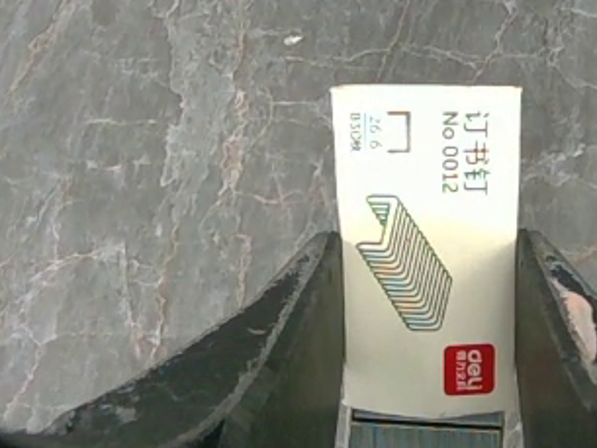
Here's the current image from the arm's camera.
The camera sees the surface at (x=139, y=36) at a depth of 291 mm.
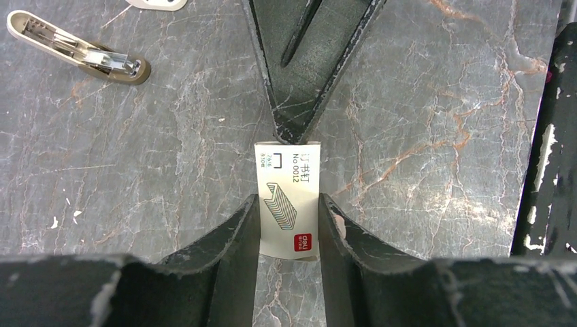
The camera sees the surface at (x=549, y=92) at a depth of 196 mm.
